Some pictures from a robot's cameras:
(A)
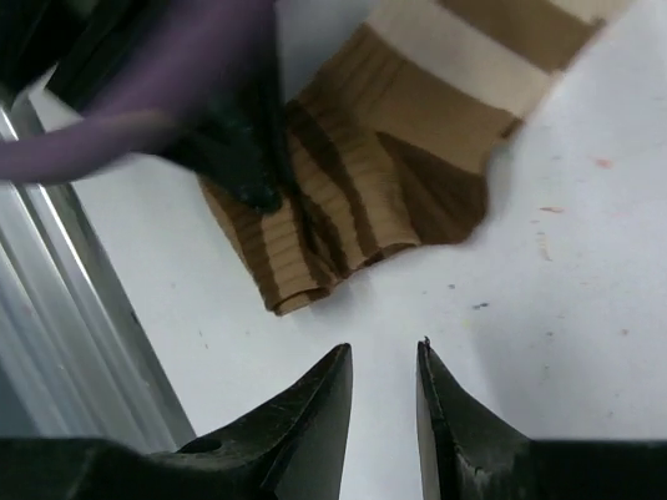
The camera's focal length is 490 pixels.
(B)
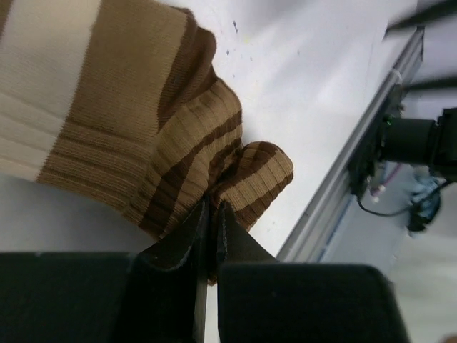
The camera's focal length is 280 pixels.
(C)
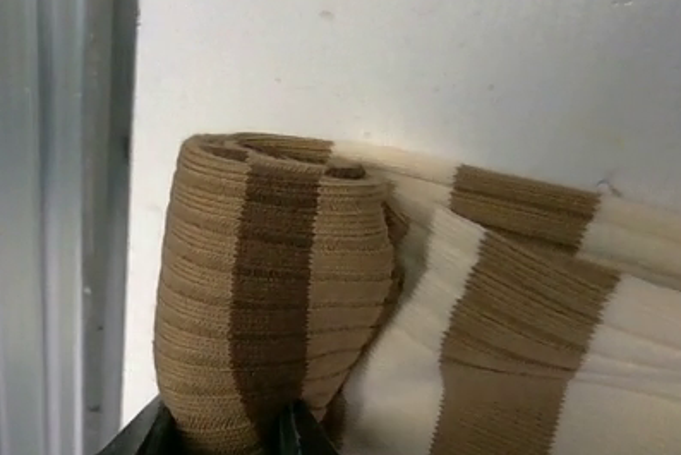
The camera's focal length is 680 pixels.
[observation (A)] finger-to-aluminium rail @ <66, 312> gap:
23 cm
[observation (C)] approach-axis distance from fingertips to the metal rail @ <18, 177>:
8 cm
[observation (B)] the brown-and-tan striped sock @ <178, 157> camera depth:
13 cm
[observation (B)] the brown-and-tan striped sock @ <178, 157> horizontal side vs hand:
left
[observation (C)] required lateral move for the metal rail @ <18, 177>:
left
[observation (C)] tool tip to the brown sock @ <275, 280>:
4 cm
